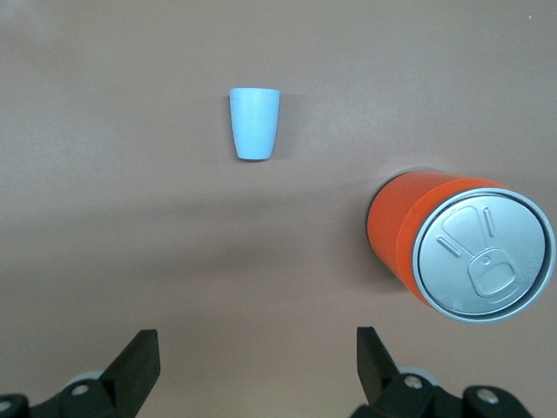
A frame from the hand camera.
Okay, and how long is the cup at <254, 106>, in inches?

4.2

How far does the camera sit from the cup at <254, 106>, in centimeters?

50.4

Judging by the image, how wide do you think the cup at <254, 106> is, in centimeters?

7.1

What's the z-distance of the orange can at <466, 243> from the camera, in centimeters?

39.3

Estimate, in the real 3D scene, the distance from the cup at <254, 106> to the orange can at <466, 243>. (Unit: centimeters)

34.1

